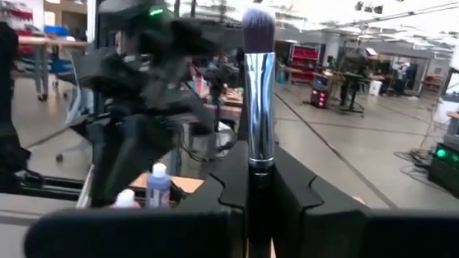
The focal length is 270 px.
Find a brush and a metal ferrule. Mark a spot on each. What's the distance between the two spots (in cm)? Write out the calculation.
Brush: at (258, 19), depth ≈ 7.5 cm
Metal ferrule: at (259, 61), depth ≈ 7.9 cm
Offset across the image ≈ 1.1 cm
Depth offset = 7.9 - 7.5 = 0.4 cm
Distance = √(offset across the image² + depth offset²) = √(1.1² + 0.4²) = 1.2 cm
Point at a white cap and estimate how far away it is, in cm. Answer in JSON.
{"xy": [126, 199], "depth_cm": 45.0}
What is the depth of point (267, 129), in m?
0.08
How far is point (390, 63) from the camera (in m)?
5.45
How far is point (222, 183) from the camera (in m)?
0.07
